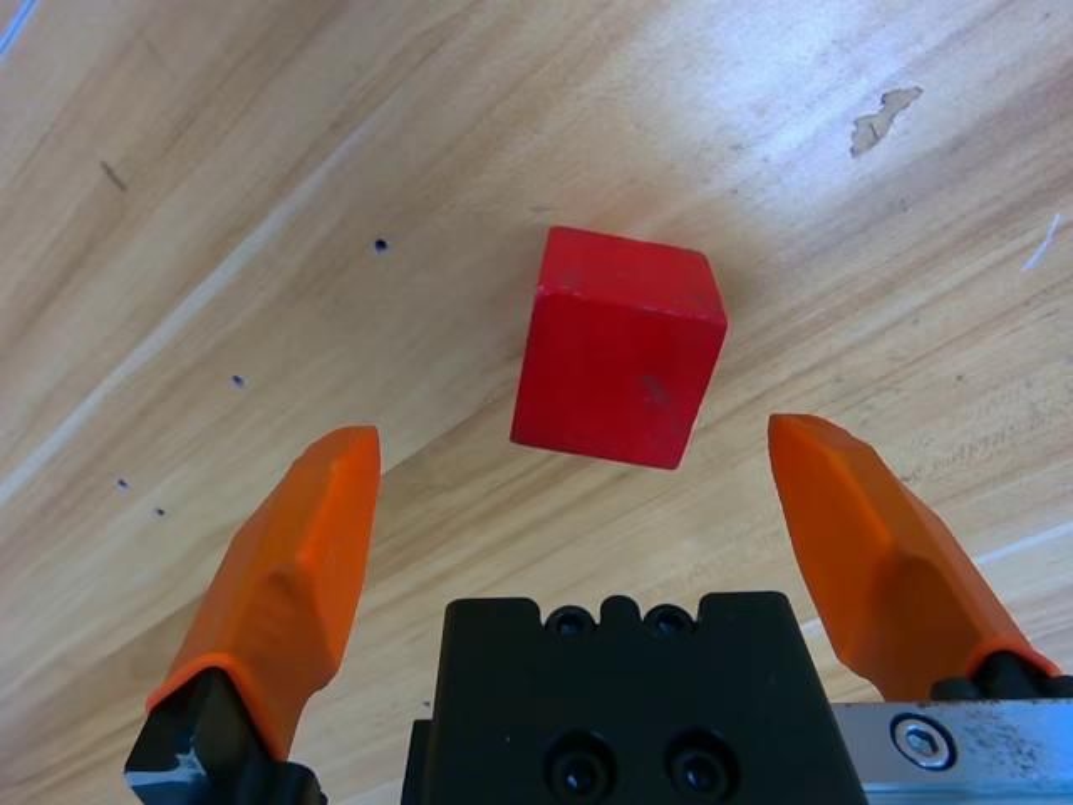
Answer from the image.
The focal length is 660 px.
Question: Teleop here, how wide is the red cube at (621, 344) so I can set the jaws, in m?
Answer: 0.04

